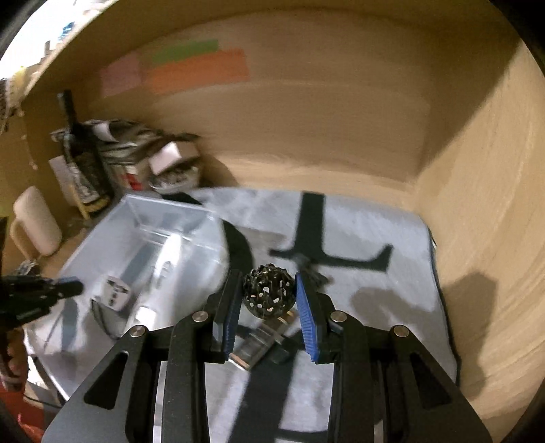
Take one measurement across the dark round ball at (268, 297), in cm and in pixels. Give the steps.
Real size ≈ 3.1 cm
Edge pixels: (267, 264), (270, 317)
Size in the image = √((270 − 267)² + (317 − 264)²) = 53 px
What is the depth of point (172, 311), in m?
0.20
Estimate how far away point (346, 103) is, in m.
0.28
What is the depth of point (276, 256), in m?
0.28
